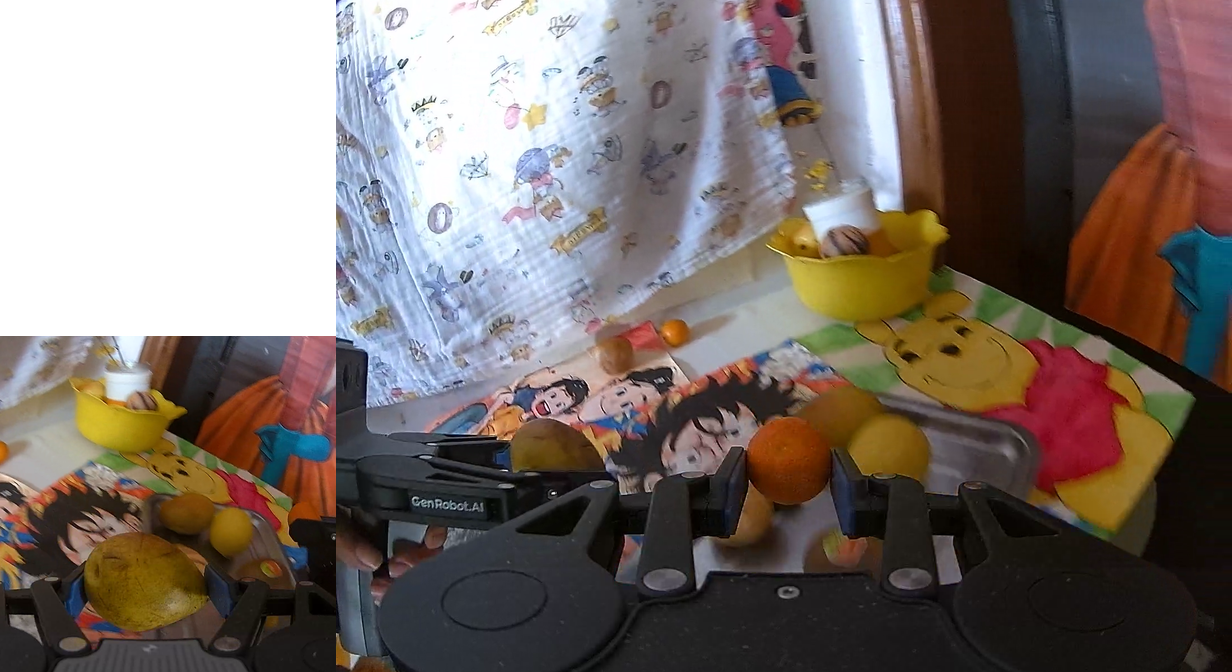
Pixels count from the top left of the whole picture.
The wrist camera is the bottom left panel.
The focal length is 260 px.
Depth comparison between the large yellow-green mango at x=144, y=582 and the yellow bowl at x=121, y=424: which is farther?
the yellow bowl
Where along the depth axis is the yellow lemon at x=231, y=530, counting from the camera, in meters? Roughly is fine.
~0.30 m
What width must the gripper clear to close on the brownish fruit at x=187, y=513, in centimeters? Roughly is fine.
~7 cm
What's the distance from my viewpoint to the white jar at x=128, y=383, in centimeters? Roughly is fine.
~40 cm
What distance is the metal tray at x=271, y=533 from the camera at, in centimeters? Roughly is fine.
~36 cm
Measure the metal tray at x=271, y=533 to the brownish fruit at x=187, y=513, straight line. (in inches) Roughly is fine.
~6 in
